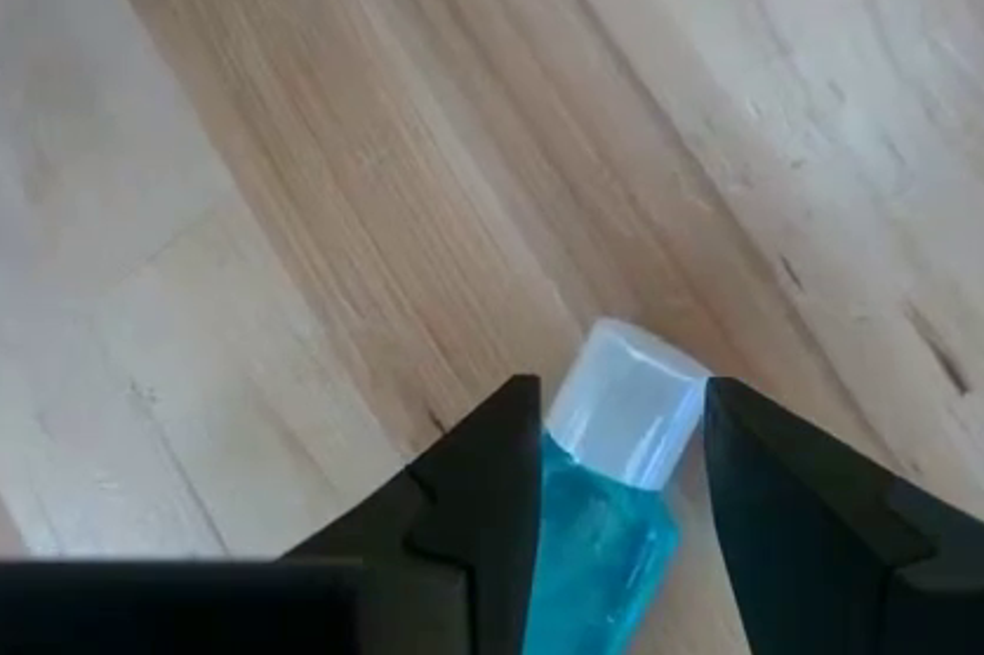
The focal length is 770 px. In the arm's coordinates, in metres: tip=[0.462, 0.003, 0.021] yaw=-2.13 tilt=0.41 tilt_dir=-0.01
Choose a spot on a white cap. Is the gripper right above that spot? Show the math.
White cap: at (627, 411)
Spot straight below the gripper: (636, 388)
Gap right in the picture ≈ -0.001 m
Gap up in the picture ≈ -0.003 m
Picture right, in the arm's axes = (cos(yaw), sin(yaw)) = (cos(-2.13), sin(-2.13)) = (-0.531, -0.848)
Picture up, in the arm's axes = (-sin(yaw), cos(yaw)) = (0.848, -0.531)
Move = gap right × picture right + gap up × picture up = -0.001 × (-0.531, -0.848) + (-0.003) × (0.848, -0.531) = (-0.002, 0.002) m
Goal = tip + move = (0.462, 0.003) + (-0.002, 0.002) = (0.460, 0.005) m
Length of the move = √((-0.002)² + 0.002²) = 0.003 m
Lined up (within 0.02 m)? 0.003 < 0.02, so yes
